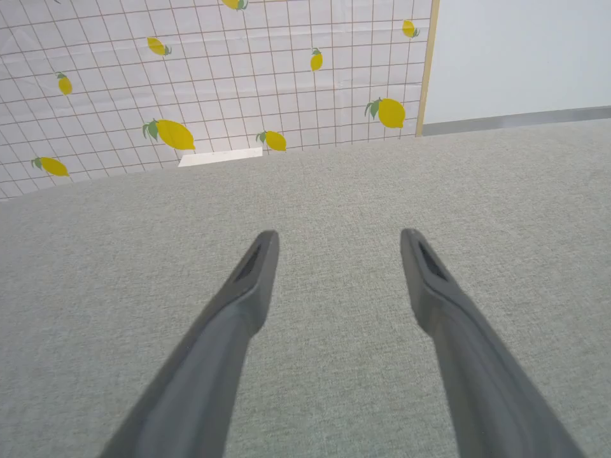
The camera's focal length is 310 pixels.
distance from camera to the point at x=590, y=307 (centimetres): 17.0
the point at x=504, y=98 camera range (centimetres): 104.5
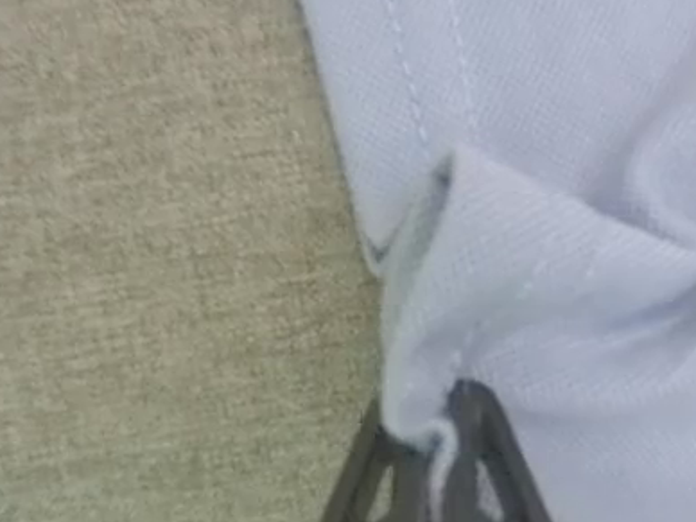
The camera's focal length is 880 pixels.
distance from camera to the point at x=269, y=18 (centimetres): 11.9
the point at x=522, y=34 camera range (centimetres): 12.1
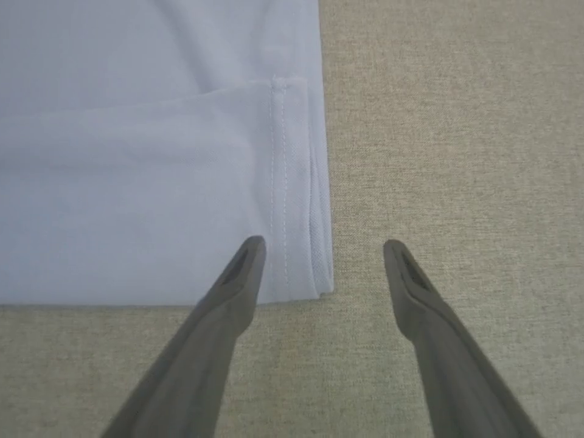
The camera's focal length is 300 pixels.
distance from camera to the point at x=448, y=40 (centimetres): 17.5
the point at x=92, y=123 camera range (centimetres): 15.8
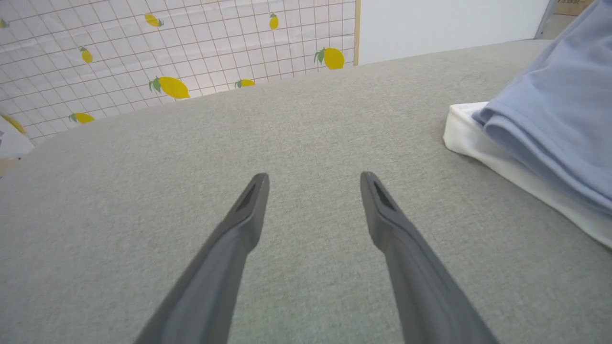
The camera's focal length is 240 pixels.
distance from camera to the point at x=336, y=135 (centimetres): 24.0
the point at x=403, y=99 camera range (centimetres): 28.3
